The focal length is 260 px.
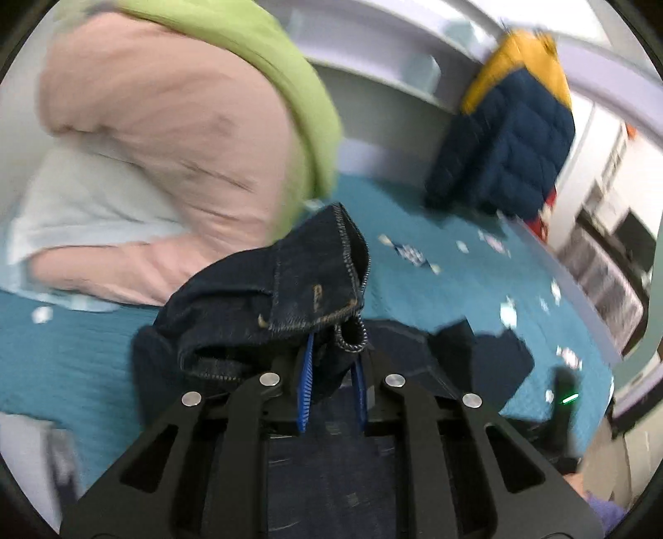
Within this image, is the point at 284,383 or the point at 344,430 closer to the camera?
the point at 284,383

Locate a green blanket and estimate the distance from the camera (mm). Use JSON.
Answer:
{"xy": [282, 58], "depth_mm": 290}

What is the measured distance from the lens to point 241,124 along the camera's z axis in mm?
248

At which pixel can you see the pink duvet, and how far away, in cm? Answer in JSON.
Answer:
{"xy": [166, 166], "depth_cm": 24.4}

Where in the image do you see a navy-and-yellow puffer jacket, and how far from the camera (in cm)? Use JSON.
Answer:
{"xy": [510, 137], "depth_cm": 55.3}

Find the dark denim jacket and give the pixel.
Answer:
[286,290]

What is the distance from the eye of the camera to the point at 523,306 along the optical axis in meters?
0.60

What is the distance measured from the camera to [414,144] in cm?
86.4

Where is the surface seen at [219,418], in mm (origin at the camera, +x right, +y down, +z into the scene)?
(-33, 45, 61)

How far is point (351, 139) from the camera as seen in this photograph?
819mm

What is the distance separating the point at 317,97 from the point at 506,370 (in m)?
0.62

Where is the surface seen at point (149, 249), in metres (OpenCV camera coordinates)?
(-0.244, -0.024, 0.276)

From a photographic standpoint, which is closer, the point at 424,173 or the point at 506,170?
the point at 506,170

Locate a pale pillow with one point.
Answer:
(66, 212)

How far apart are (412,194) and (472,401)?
95.5 cm

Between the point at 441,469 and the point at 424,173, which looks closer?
the point at 441,469

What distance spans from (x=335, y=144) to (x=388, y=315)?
342 mm

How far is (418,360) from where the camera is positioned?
376 mm

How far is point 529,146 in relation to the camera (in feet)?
1.94

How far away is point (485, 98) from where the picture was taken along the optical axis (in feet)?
1.55

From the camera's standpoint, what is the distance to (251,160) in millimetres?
271

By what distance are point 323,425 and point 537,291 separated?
0.85 metres

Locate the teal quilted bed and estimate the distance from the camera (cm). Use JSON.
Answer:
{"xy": [448, 290], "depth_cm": 55.2}
